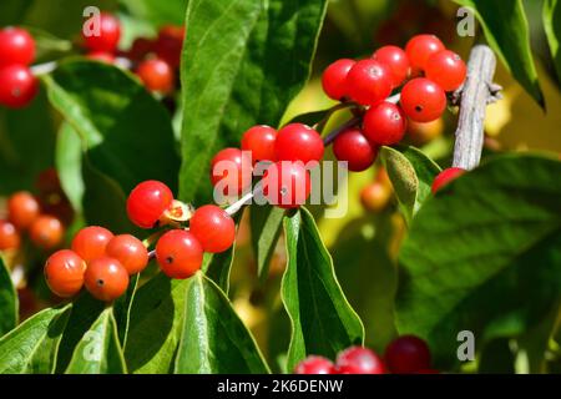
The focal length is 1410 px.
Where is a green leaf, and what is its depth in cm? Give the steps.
Pixel: (314, 296)
Endpoints: (297, 212), (327, 357)
Apparent size = √((327 - 297)² + (357 - 212)²) = 148 px
True size ≈ 2.1 cm
Distance from the camera = focal length · true size / apparent size = 1410 · 2.1 / 148 = 20.0 cm
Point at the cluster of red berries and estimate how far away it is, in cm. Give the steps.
Pixel: (372, 362)
Endpoints: (294, 369), (429, 354)
Apparent size = √((429 - 294)² + (369 - 354)²) = 136 px
True size ≈ 1.8 cm
Distance from the camera = focal length · true size / apparent size = 1410 · 1.8 / 136 = 18.7 cm
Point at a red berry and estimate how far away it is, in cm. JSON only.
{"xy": [148, 203], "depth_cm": 20.7}
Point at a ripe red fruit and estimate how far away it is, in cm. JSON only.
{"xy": [359, 362], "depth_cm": 18.3}
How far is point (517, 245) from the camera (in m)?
0.18
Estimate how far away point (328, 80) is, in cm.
22.0
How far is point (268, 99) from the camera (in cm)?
22.7
